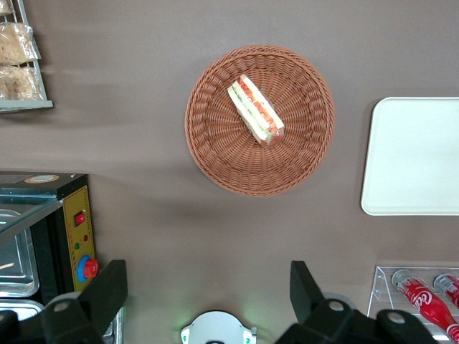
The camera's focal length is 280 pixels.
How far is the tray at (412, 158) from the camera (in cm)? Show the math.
Physical size ≈ 26.9 cm
Edge pixels: (409, 97), (409, 215)
Size in pixels = 215 − 97 = 118 px
Depth = focal length × physical size / size in pixels = 280 × 26.9 / 118 = 63.8 cm
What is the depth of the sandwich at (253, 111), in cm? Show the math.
Physical size ≈ 5.5 cm
Edge pixels: (242, 119), (268, 101)
Size in pixels = √((268 − 242)² + (119 − 101)²) = 32 px
Depth = focal length × physical size / size in pixels = 280 × 5.5 / 32 = 48.1 cm
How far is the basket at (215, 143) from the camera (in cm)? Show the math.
Physical size ≈ 29.3 cm
Edge pixels: (259, 45), (259, 196)
Size in pixels = 196 − 45 = 151 px
Depth = focal length × physical size / size in pixels = 280 × 29.3 / 151 = 54.3 cm
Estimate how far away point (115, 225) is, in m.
0.67
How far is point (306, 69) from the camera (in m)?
0.52
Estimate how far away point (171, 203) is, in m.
0.65
